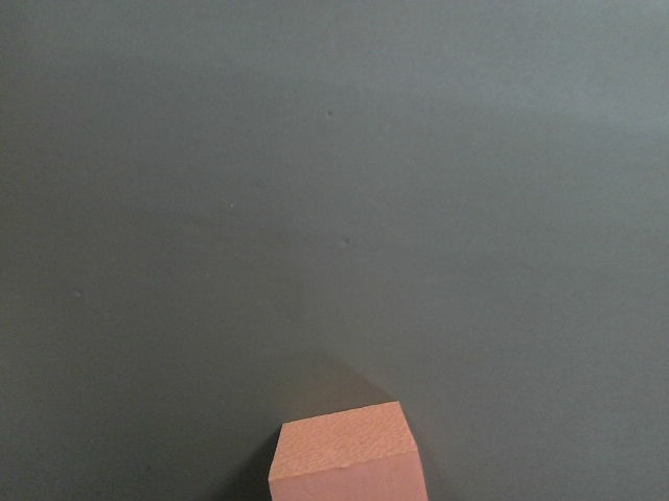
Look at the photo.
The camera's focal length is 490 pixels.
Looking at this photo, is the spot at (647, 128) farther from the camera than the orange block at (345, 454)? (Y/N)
Y
